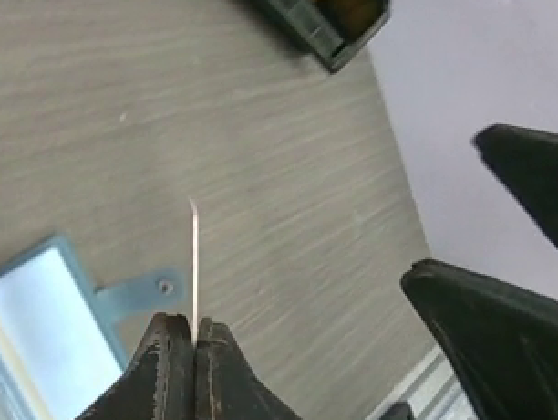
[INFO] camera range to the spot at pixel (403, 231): 0.734 m
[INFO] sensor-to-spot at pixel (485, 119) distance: 0.747 m
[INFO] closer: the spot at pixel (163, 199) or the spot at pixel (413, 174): the spot at pixel (163, 199)
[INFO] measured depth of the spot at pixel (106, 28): 0.459 m
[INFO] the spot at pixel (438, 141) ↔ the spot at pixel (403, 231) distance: 0.109 m
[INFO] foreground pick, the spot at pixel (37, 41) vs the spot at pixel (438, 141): the spot at pixel (37, 41)
